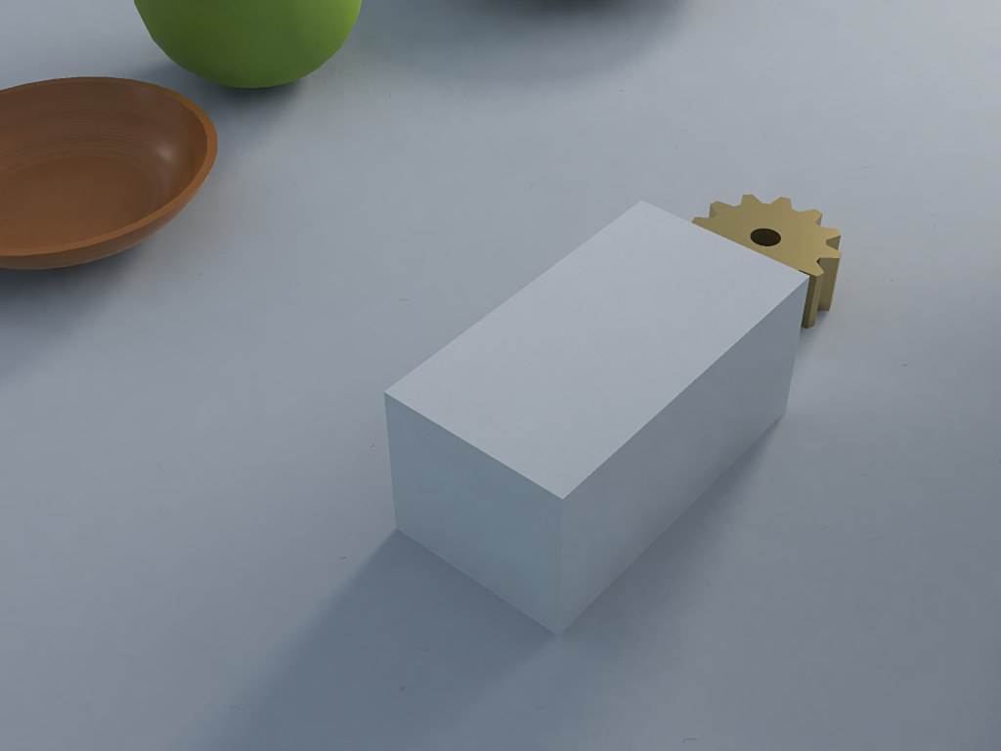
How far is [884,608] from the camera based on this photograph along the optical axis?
0.299 meters

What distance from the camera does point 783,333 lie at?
32.0 centimetres

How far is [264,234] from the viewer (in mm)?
404

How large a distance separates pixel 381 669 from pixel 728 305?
0.365ft

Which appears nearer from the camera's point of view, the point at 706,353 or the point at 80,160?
the point at 706,353

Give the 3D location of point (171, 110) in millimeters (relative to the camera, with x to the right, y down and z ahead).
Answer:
(-102, -82, 424)

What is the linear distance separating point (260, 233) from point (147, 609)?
140 millimetres

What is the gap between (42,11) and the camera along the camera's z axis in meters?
0.511

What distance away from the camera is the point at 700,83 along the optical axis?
0.467 meters

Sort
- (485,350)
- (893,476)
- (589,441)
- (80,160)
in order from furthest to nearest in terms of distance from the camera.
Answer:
(80,160) → (893,476) → (485,350) → (589,441)

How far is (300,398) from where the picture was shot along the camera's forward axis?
351 millimetres

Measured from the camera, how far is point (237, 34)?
426 millimetres

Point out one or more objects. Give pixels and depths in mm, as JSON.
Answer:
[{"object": "bowl", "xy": [95, 167], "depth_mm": 424}]

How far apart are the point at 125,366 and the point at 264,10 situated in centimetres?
12.9

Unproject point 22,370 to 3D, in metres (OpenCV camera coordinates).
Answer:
(-0.126, -0.001, 0.360)

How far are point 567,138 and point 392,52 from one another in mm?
83

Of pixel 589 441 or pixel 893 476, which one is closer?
pixel 589 441

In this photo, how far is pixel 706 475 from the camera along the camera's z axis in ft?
1.055
